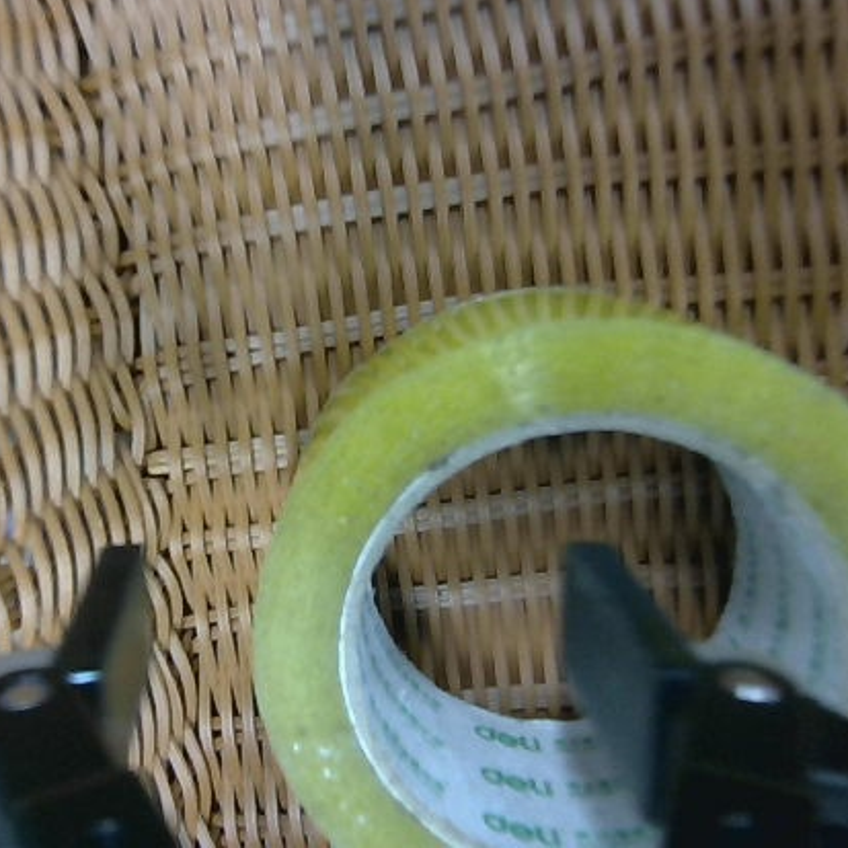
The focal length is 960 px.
> I need the distance from the fingertips to the tape at (391, 764). Report lengths in cm. Round it. Say it as you would aloud.
Three centimetres
